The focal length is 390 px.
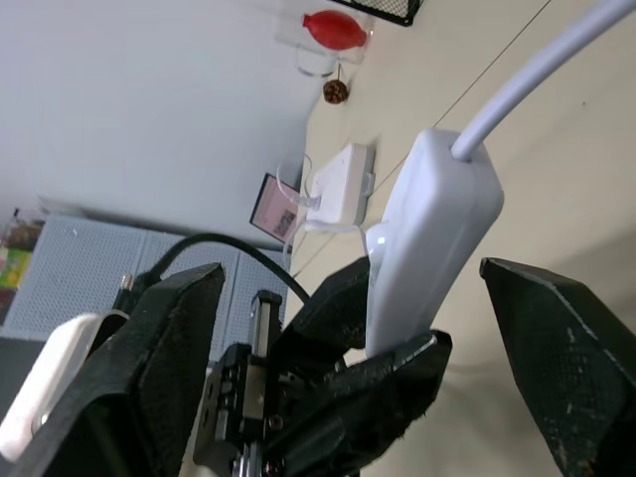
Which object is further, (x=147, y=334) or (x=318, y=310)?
(x=318, y=310)

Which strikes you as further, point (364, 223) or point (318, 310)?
point (364, 223)

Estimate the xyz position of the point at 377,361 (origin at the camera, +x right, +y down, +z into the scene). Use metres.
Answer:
(0.016, 0.030, 0.096)

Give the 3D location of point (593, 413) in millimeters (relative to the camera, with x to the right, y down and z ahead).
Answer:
(44, 28, 62)

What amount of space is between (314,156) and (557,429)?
0.649 metres

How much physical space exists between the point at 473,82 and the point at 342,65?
1.393 feet

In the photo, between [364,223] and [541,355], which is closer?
[541,355]

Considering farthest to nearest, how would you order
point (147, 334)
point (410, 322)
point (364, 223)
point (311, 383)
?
point (364, 223) → point (311, 383) → point (410, 322) → point (147, 334)

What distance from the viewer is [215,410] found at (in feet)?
0.468

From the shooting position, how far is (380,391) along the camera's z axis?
0.094m

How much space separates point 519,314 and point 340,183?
0.369 m

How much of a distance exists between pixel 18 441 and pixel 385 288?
10.3 centimetres

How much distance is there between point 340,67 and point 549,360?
661 millimetres

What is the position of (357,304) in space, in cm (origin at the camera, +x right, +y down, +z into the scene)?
(1.3, 2.0, 11.9)

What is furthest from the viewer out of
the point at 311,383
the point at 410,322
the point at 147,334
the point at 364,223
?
the point at 364,223

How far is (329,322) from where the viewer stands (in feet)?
0.416

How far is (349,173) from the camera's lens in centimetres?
42.0

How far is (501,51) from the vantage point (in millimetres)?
245

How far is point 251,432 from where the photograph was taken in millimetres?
133

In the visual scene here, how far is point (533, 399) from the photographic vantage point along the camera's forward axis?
7.8 cm

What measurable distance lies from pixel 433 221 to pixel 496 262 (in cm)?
2.3

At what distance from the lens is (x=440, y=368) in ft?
0.298

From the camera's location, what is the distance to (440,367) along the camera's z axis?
0.091m
